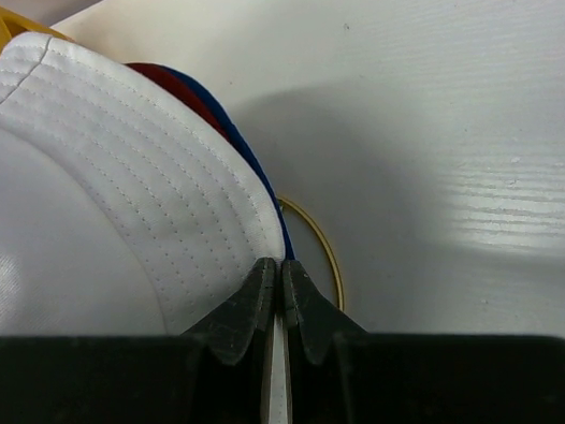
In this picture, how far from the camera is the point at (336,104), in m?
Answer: 0.258 metres.
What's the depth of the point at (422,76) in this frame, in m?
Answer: 0.225 metres.
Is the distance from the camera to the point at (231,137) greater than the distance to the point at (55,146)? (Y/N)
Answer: Y.
